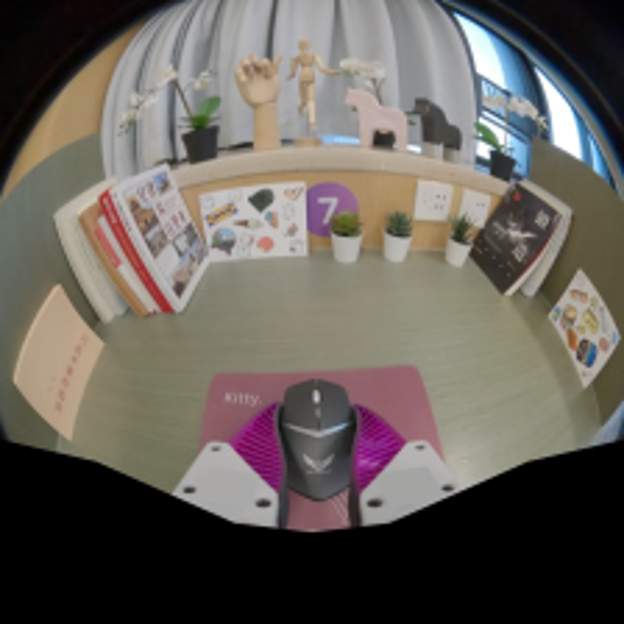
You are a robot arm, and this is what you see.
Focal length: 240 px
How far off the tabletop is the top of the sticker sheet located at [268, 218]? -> 0.14 m
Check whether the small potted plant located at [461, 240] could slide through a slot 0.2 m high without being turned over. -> Yes
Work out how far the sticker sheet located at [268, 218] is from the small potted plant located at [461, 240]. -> 0.41 m
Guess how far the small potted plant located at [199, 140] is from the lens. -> 0.37 m
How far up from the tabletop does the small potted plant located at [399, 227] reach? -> 0.09 m
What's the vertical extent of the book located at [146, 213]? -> 0.23 m
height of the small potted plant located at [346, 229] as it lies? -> 0.09 m
